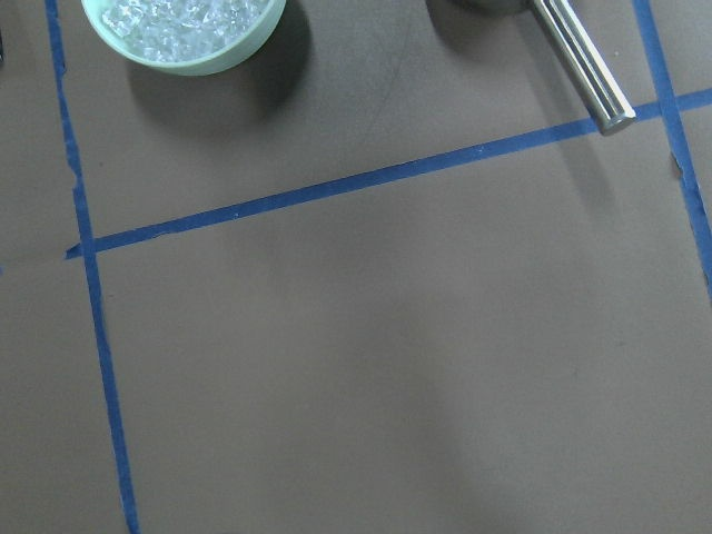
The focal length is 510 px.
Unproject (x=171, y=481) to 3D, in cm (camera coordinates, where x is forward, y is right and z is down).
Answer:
(35.3, -12.7, 14.8)

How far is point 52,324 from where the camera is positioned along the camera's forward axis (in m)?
0.371

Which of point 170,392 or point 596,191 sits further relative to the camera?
point 170,392

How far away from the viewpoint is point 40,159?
14.89 inches

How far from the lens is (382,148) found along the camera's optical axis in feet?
1.126

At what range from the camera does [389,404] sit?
335 millimetres

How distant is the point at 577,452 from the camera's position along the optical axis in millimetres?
318

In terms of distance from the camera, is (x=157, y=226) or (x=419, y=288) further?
(x=157, y=226)

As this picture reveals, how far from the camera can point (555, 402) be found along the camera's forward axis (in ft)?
1.052

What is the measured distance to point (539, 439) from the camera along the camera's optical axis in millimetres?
321

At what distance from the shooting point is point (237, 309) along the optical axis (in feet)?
1.154

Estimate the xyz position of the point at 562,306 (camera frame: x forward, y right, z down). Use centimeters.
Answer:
(32.3, 12.9, 2.6)

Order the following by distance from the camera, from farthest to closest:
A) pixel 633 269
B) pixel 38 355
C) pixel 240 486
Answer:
pixel 38 355, pixel 240 486, pixel 633 269

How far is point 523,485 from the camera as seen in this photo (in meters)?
0.321

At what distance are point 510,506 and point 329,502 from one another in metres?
0.115

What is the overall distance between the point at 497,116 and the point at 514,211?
0.208 ft

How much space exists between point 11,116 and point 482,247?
358 millimetres

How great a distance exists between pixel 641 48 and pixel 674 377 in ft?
0.677

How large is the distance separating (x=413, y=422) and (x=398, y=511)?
5.8 centimetres

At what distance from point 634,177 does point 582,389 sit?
5.37 inches

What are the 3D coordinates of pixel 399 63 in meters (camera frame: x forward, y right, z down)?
(0.344, 0.028, -0.135)

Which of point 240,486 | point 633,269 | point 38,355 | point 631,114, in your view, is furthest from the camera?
point 38,355
